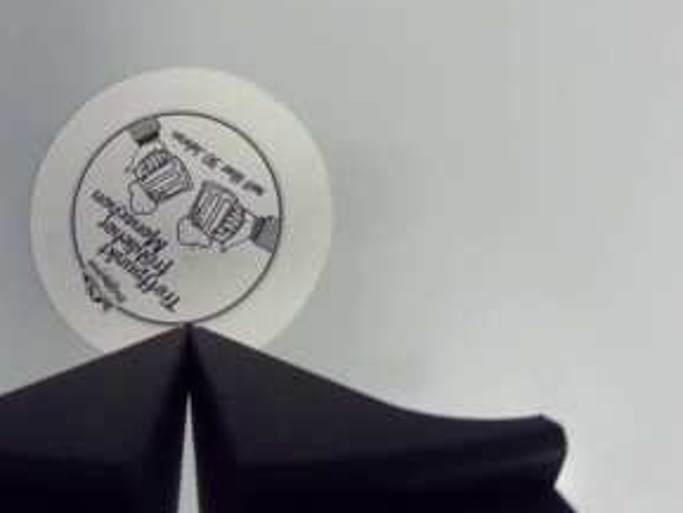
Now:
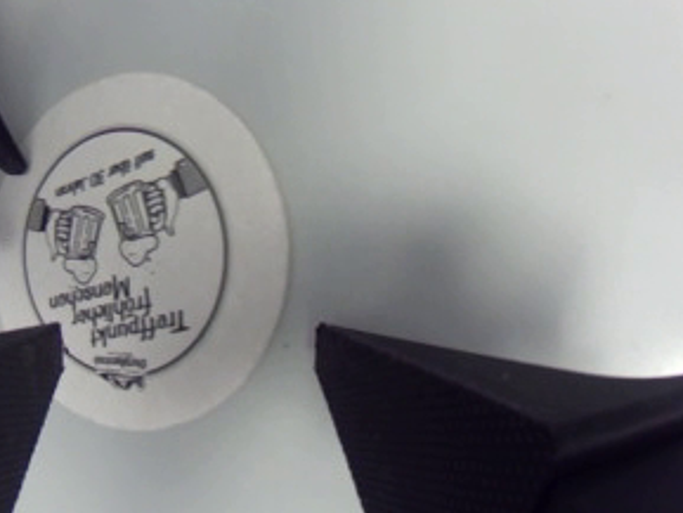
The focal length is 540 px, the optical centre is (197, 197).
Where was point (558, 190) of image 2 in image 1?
[499, 311]
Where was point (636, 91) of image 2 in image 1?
[567, 250]
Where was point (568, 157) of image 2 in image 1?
[510, 289]
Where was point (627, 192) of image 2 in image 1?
[545, 319]
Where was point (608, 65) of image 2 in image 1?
[552, 229]
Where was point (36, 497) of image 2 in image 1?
hidden
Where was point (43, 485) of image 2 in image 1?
hidden
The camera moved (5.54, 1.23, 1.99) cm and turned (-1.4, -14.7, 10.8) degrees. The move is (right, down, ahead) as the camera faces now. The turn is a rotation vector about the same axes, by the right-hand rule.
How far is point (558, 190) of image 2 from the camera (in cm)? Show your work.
In image 1: (499, 311)
Lens distortion: too large to triangulate
Estimated depth ≈ 10.0 cm
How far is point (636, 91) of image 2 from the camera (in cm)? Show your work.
In image 1: (567, 250)
Lens distortion: too large to triangulate
Estimated depth ≈ 9.2 cm
